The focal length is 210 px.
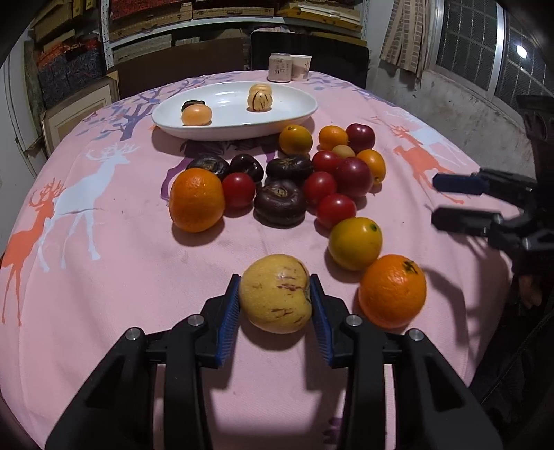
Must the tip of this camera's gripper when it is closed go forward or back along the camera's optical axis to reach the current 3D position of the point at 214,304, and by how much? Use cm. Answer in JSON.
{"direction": "back", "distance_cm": 4.0}

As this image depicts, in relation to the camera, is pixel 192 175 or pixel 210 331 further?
pixel 192 175

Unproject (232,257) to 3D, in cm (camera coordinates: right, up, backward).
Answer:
(-2.9, -2.1, -14.7)

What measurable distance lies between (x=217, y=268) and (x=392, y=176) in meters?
0.22

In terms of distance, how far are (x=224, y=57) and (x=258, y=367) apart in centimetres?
152.5

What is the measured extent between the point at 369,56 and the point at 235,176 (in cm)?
197.7

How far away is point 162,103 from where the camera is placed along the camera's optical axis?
10.91 inches

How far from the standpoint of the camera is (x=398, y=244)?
160 millimetres

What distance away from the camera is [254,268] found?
0.10 metres

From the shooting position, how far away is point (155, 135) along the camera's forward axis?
0.27m

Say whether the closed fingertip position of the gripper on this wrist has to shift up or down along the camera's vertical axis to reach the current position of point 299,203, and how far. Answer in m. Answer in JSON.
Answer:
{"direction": "up", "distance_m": 0.054}

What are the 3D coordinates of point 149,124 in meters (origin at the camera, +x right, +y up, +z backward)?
(-0.225, 0.187, -0.303)

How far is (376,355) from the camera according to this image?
56 mm

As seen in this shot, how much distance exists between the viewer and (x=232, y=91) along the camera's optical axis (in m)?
0.36

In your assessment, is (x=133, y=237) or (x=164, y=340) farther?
(x=133, y=237)

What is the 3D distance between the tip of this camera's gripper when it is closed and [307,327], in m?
0.04

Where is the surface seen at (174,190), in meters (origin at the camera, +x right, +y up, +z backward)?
(-0.070, 0.026, -0.137)

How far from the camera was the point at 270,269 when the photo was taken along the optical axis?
99 mm

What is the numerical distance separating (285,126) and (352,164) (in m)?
0.10

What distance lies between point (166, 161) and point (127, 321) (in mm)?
188

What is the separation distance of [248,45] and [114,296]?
5.048ft

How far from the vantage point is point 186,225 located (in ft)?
0.47

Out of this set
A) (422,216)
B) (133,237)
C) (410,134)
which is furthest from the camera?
(410,134)

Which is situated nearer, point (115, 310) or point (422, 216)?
point (115, 310)

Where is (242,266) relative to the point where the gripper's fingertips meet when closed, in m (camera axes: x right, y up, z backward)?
(-0.021, 0.009, -0.013)

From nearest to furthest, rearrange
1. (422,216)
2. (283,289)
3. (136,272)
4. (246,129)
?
(283,289)
(136,272)
(422,216)
(246,129)

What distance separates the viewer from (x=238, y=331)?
0.374 feet
